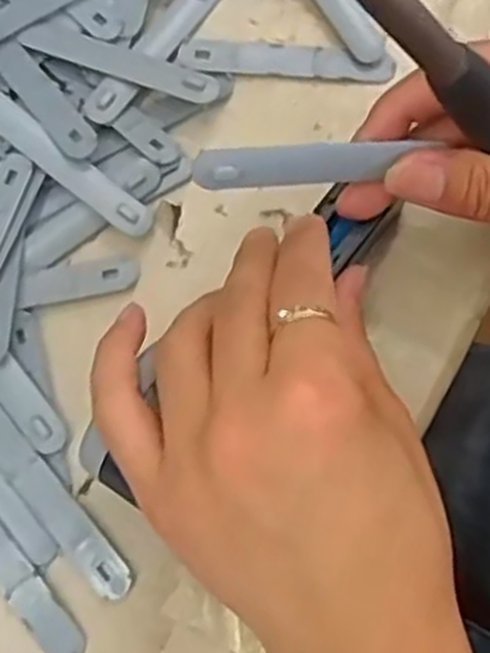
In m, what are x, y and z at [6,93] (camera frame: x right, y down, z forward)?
(-0.103, -0.101, 0.352)

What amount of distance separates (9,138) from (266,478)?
19.8cm

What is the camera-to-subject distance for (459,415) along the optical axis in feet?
1.75

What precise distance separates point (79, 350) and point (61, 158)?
0.08m

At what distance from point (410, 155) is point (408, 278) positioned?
0.07 metres

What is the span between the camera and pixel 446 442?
0.54 meters

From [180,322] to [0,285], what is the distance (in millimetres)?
94

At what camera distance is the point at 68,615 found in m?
0.32

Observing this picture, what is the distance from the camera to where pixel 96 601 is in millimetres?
323

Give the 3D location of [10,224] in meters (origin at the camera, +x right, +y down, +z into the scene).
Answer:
(-0.097, -0.043, 0.342)

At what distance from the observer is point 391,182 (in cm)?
28.4

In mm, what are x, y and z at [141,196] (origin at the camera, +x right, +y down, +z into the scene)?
(-44, -56, 348)

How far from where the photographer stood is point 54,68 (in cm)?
36.0

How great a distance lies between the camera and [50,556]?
0.33 meters

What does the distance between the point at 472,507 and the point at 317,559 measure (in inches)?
12.75

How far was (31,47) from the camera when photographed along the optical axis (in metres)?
0.36

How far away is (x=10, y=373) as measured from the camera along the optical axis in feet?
1.11
